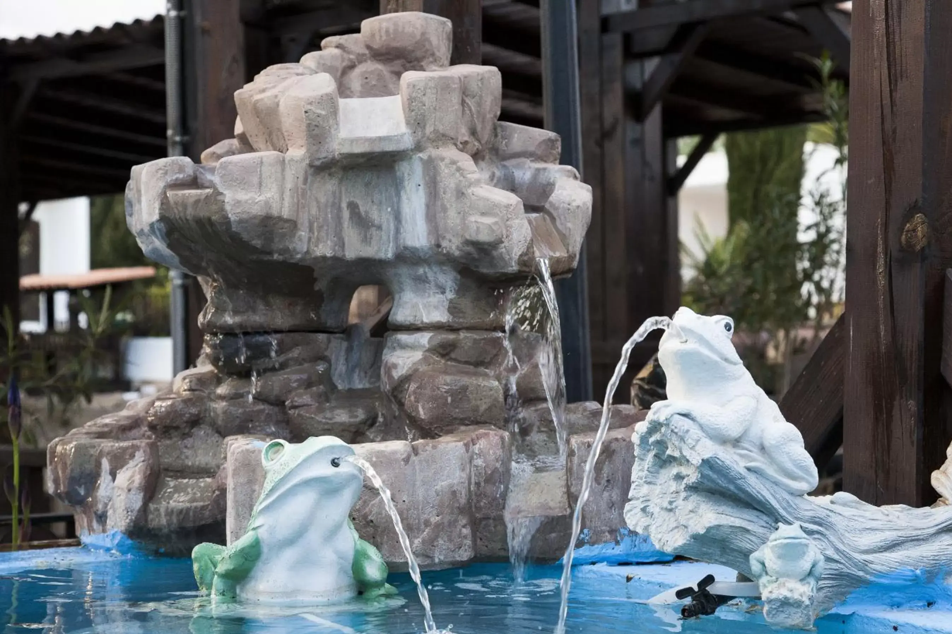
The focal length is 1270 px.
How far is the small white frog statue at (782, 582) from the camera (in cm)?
310.5
